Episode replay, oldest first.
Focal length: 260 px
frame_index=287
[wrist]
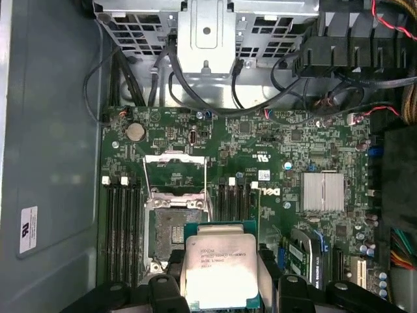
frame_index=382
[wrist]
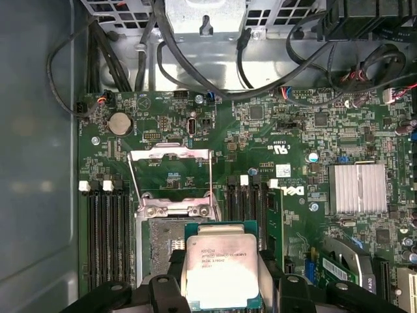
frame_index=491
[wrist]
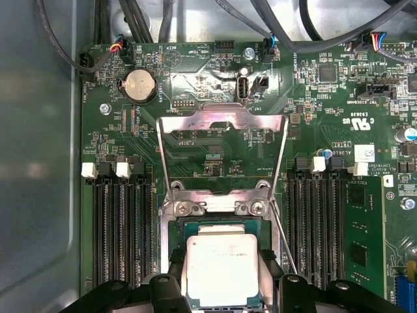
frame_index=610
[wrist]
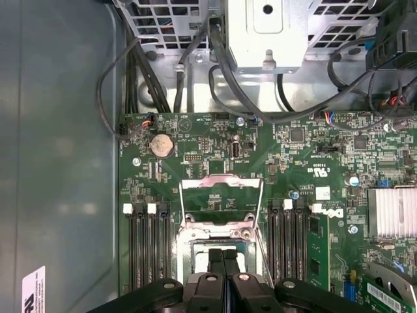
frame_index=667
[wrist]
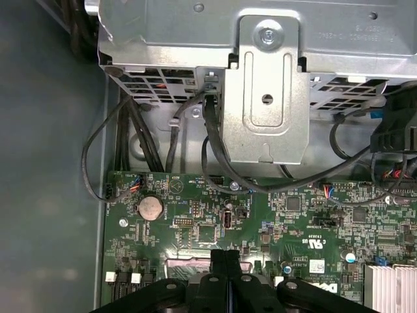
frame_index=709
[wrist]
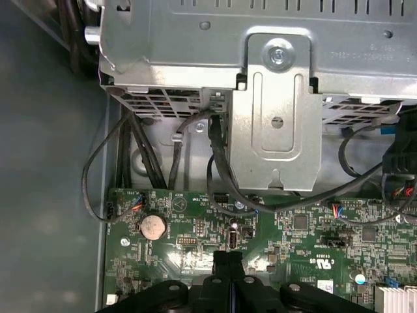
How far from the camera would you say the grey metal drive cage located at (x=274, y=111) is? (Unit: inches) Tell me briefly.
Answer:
Looks like 5.4in.
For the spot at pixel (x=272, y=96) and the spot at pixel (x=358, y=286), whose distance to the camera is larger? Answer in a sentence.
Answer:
The spot at pixel (x=358, y=286) is more distant.
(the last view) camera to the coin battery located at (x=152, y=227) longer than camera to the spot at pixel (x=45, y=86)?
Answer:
yes
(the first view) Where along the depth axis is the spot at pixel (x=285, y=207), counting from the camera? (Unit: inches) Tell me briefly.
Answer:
About 11.3in from the camera.
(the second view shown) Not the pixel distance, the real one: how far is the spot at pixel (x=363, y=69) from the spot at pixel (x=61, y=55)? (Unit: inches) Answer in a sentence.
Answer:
They're about 10.1in apart.
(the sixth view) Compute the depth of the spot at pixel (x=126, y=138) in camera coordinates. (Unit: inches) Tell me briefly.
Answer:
Around 9.1in.
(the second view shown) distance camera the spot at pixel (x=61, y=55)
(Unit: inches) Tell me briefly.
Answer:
Close to 8.3in.
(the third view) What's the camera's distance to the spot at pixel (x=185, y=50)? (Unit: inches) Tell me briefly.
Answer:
6.7in from the camera.
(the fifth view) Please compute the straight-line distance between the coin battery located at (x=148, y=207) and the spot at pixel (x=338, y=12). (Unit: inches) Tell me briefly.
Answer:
Around 7.4in.
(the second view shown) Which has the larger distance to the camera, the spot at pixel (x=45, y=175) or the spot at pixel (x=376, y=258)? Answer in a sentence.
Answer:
The spot at pixel (x=376, y=258) is the more distant one.
